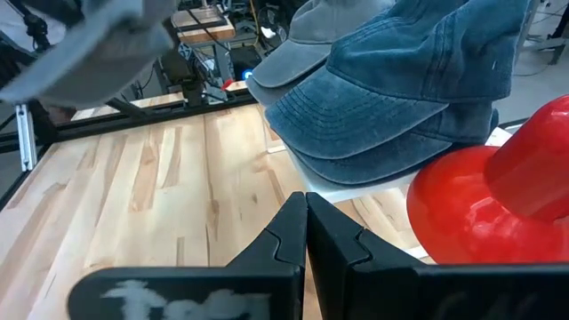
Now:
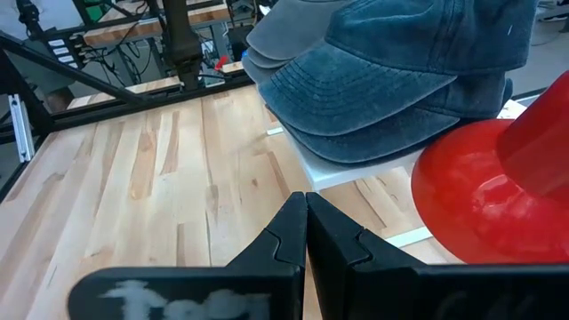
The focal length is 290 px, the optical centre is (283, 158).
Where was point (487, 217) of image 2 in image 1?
[477, 236]
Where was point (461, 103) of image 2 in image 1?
[453, 129]
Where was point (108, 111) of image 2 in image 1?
[111, 124]
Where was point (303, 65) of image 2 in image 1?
[307, 92]
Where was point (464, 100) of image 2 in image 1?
[456, 125]
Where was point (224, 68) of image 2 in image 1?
[228, 88]
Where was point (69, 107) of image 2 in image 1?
[73, 118]
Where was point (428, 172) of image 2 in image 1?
[422, 193]
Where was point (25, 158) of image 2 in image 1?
[27, 167]
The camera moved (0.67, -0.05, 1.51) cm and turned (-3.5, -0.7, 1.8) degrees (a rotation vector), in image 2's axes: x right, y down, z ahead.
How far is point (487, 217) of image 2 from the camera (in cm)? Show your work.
In image 1: (477, 236)
Lens distortion: small
Corrected for the turn = (477, 236) rotated by (3.5, 0.7, -1.8) degrees = (482, 212)
Parallax in x = 482 − 487 = -5 px, too small to triangulate
Depth ≈ 17.6 cm
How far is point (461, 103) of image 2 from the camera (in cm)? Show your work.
In image 1: (453, 129)
Lens distortion: small
Corrected for the turn = (453, 129) rotated by (3.5, 0.7, -1.8) degrees = (458, 105)
Parallax in x = 458 − 461 = -3 px, too small to triangulate
Depth ≈ 23.2 cm
